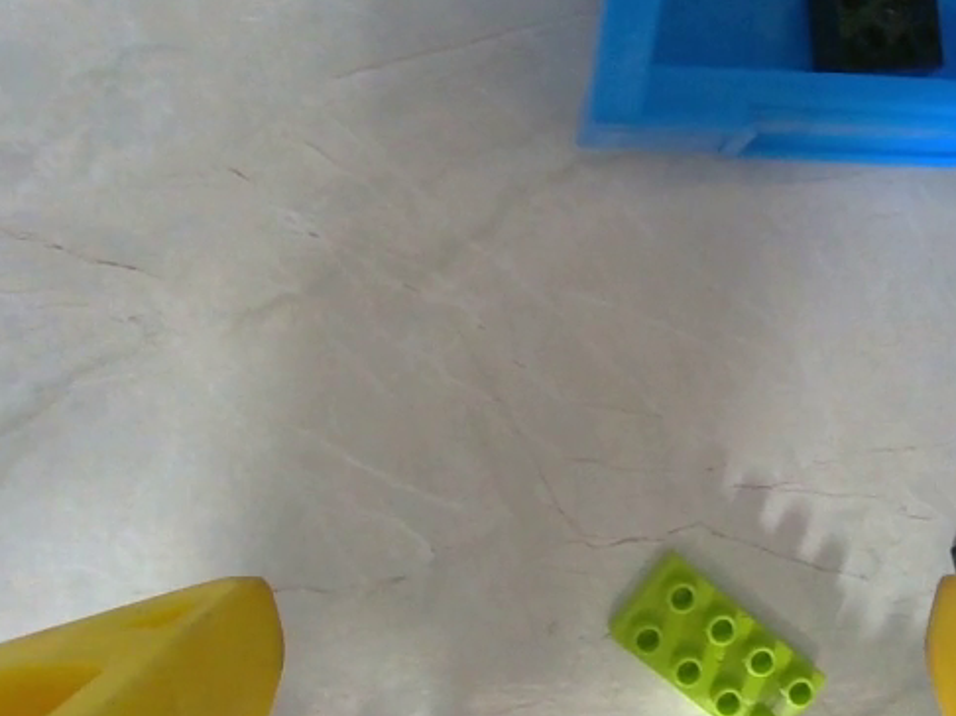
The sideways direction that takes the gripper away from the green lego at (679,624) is left.
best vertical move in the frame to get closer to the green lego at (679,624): down
